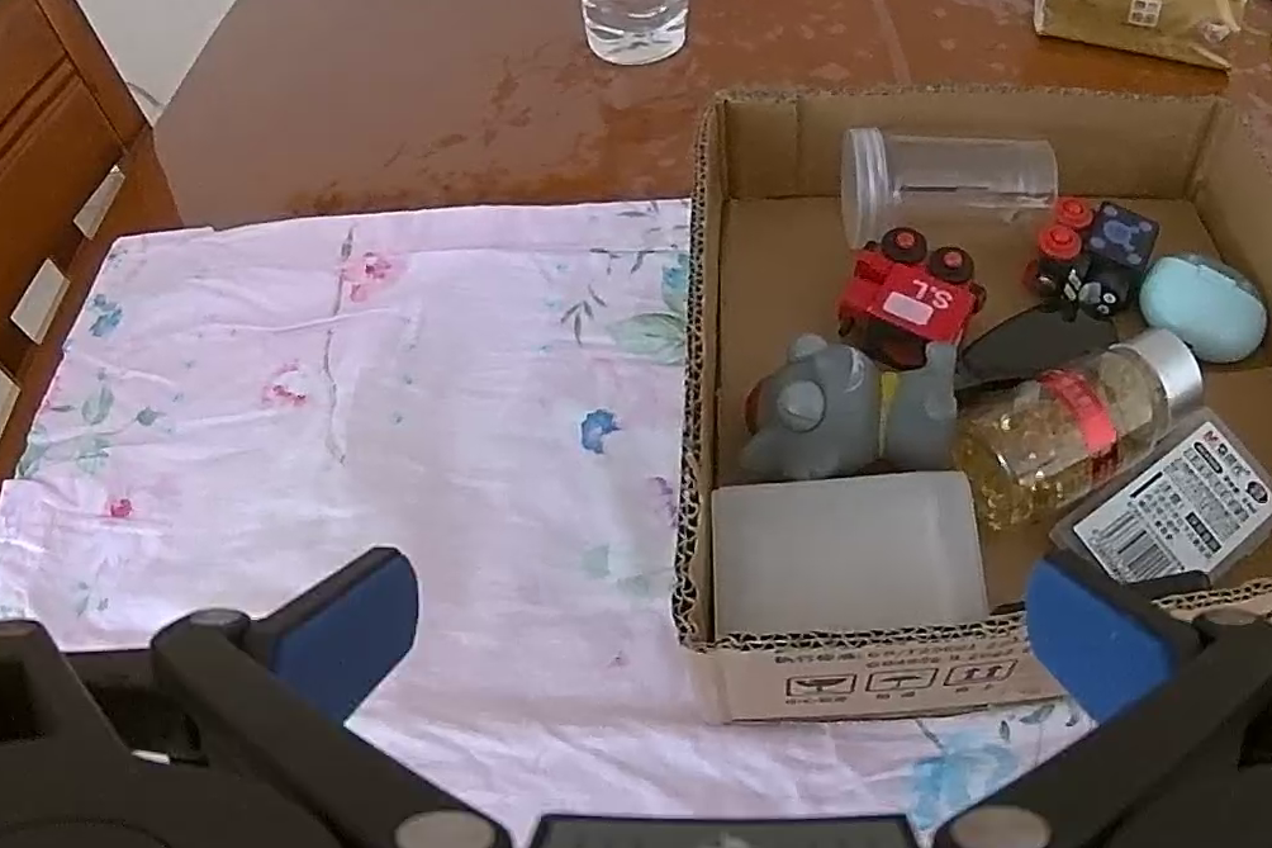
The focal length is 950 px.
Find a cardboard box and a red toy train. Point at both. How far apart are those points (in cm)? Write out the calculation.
Cardboard box: pixel (772, 257), depth ≈ 41.7 cm
Red toy train: pixel (906, 298), depth ≈ 36.0 cm
Gap in the image plane ≈ 5.3 cm
Depth gap = 41.7 - 36.0 = 5.7 cm
Total distance = sqrt(gap in the image plane^2 + depth gap^2) = sqrt(5.3^2 + 5.7^2) = 7.8 cm
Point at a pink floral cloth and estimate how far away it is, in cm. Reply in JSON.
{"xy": [463, 389], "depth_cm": 38.8}
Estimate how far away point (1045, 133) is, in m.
0.410
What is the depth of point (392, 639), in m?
0.128
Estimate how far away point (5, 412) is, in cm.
39.1
